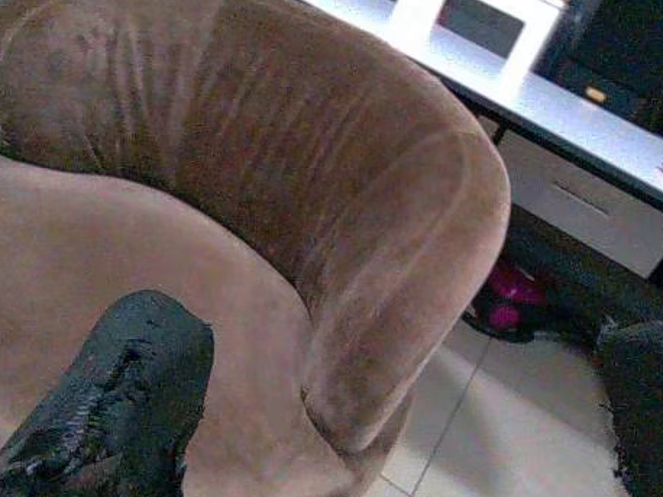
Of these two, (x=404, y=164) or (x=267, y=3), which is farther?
(x=267, y=3)

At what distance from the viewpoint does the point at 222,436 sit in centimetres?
62.8

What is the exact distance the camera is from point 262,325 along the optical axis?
0.800m

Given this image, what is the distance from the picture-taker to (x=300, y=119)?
36.10 inches

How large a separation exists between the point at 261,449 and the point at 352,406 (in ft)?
0.364

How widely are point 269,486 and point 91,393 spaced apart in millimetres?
599

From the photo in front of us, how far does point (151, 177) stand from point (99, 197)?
0.128 m

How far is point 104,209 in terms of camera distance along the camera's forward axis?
881mm

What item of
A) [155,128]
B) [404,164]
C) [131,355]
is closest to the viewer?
[131,355]

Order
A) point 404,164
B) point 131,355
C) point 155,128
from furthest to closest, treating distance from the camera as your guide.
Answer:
point 155,128 > point 404,164 > point 131,355

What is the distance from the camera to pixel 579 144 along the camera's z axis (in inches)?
37.51

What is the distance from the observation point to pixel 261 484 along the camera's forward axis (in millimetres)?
613

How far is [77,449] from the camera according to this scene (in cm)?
6.1

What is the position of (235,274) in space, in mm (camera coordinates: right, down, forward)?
(-142, 40, 871)

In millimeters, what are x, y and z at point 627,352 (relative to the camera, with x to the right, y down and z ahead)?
(50, 18, 95)

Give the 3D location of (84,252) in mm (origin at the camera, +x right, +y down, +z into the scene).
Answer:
(-317, 7, 767)

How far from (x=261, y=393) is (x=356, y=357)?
0.461 ft

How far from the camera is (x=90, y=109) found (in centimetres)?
94.5

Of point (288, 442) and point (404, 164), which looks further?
point (404, 164)

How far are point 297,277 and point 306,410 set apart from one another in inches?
10.02

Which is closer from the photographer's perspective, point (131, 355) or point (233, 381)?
point (131, 355)

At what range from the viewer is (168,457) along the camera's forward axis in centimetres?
7.6

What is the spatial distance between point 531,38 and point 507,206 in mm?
936
